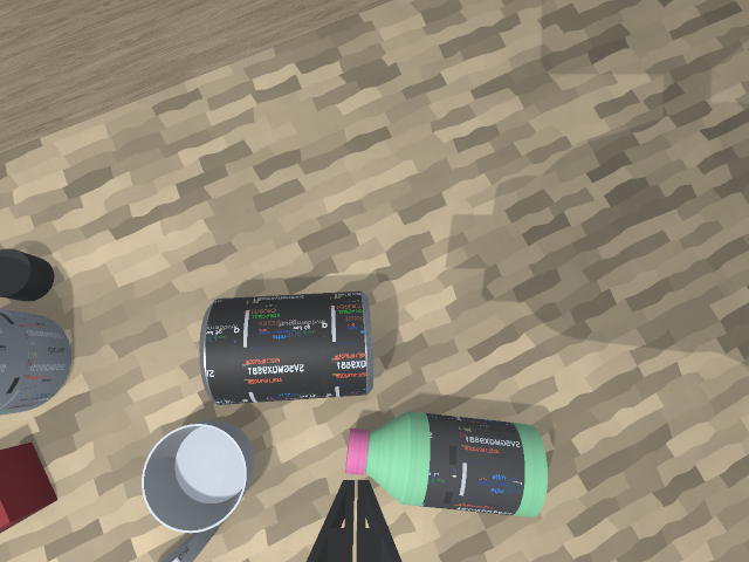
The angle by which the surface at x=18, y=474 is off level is 90°.
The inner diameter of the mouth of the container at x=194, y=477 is 0.065 m.
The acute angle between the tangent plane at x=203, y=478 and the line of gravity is 90°.
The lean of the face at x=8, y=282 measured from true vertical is 90°.
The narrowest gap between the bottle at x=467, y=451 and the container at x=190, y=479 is 0.065 m.
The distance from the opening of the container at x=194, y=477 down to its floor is 0.043 m.
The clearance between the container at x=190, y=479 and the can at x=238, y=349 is 0.013 m.
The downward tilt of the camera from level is 79°.
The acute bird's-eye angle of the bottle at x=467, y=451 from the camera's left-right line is 6°.
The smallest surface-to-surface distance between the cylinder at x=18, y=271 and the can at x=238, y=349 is 0.140 m.
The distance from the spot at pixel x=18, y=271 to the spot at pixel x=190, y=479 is 0.199 m.
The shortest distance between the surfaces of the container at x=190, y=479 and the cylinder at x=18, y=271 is 0.155 m.
